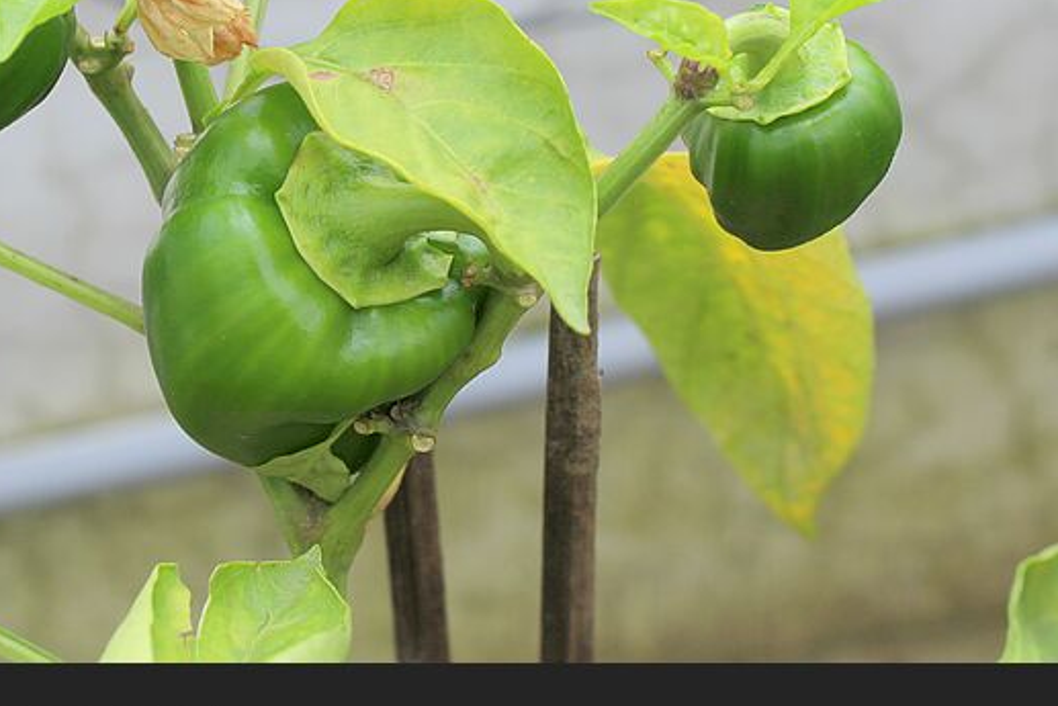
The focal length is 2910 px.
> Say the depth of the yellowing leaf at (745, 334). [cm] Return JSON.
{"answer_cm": 69.0}
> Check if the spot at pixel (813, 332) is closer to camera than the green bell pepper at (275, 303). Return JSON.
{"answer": false}
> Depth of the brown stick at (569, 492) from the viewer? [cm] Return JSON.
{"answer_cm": 62.3}
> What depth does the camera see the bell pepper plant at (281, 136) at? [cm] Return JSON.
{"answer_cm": 55.6}
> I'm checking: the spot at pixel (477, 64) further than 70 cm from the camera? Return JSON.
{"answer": false}
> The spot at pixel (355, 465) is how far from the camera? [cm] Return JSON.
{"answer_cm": 60.0}
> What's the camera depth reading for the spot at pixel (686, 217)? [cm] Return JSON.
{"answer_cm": 67.5}
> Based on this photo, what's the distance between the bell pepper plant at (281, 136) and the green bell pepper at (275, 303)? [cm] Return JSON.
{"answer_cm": 3.5}
